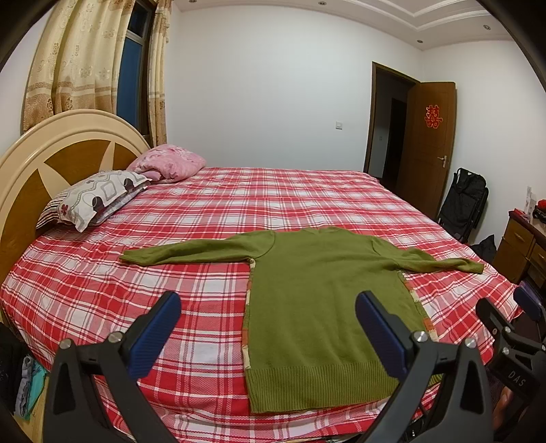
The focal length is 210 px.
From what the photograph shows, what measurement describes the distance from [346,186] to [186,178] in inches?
40.53

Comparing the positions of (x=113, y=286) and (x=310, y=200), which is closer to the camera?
(x=113, y=286)

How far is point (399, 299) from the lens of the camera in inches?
15.98

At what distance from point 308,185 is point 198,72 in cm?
181.2

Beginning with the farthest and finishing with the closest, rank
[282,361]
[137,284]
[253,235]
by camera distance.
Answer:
[253,235]
[137,284]
[282,361]

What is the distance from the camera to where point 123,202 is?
815 millimetres

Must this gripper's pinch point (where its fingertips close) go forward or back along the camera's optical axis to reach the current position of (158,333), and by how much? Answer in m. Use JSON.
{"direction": "back", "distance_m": 0.047}

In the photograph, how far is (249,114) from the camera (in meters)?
2.019

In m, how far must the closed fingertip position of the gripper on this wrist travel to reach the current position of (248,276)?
0.359

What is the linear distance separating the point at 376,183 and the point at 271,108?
1.411 metres

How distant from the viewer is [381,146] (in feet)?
12.115

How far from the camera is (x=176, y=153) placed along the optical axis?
1.362 meters

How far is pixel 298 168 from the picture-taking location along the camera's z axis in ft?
7.876

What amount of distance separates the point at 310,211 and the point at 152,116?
1599mm

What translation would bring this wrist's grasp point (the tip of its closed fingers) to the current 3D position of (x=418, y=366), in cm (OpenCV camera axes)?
(5.4, 1.3, -8.3)

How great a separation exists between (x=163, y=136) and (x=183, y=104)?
0.529 m

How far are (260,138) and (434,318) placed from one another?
89.11 inches

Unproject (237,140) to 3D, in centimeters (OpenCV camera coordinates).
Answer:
(-32.1, -101.2, 214.0)

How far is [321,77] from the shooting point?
1882 millimetres

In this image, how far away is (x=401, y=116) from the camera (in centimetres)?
313.1

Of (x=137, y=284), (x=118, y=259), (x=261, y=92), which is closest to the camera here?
(x=137, y=284)

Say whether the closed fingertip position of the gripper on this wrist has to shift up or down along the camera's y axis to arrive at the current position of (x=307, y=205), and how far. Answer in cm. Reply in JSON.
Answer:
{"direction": "up", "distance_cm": 15.3}

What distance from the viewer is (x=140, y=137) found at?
4.369 ft

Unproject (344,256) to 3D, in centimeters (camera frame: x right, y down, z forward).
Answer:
(21.6, 6.6, 54.5)

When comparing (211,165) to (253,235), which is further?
(211,165)

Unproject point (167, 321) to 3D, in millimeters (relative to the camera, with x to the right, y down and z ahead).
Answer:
(-53, 47, 94)

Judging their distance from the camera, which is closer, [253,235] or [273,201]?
[253,235]
